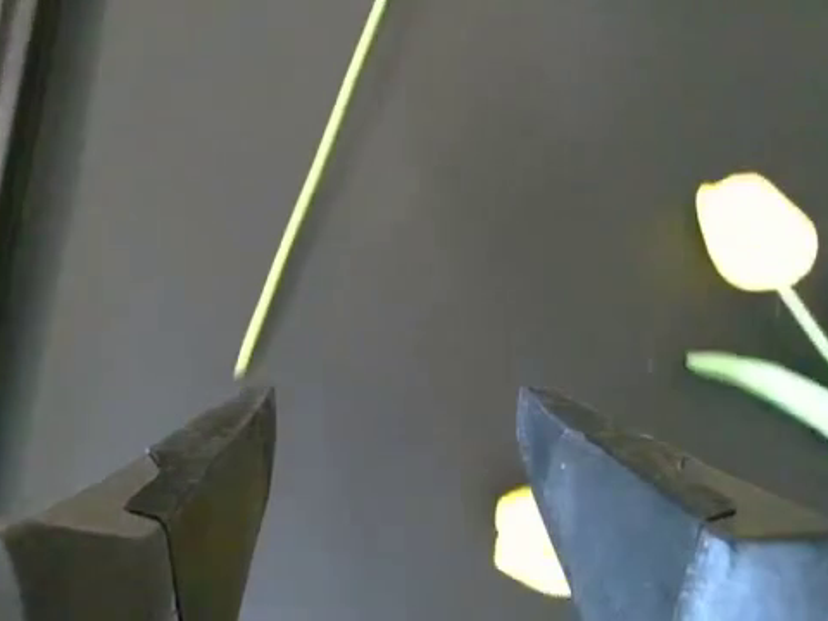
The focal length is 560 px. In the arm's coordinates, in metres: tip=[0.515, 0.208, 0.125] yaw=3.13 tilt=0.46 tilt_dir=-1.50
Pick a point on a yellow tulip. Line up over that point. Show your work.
Yellow tulip: at (752, 232)
Spot straight below the gripper: (391, 395)
Gap right in the picture ≈ 0.142 m
Gap up in the picture ≈ 0.063 m
Picture right, in the arm's axes = (cos(yaw), sin(yaw)) = (cos(3.13), sin(3.13)) = (-1.000, 0.012)
Picture up, in the arm's axes = (-sin(yaw), cos(yaw)) = (-0.012, -1.000)
Move = gap right · picture right + gap up · picture up = 0.142 · (-1.000, 0.012) + 0.063 · (-0.012, -1.000) = (-0.143, -0.061) m
Goal = tip + move = (0.515, 0.208) + (-0.143, -0.061) = (0.372, 0.147) m
Distance to move = √((-0.143)² + (-0.061)²) = 0.155 m
Already lined up (within 0.02 m)? 0.155 ≥ 0.02, so no
